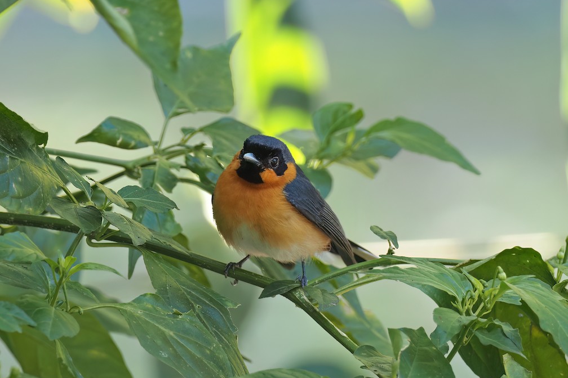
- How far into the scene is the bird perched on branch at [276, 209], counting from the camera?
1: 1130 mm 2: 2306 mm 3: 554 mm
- 3
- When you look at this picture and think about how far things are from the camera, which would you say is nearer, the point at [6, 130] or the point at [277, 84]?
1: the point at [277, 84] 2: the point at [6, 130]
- 2
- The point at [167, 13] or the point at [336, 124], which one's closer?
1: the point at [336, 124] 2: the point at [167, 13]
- 2
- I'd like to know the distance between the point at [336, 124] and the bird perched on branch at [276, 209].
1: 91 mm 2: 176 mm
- 1
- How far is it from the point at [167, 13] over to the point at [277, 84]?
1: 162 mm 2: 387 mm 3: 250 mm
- 3
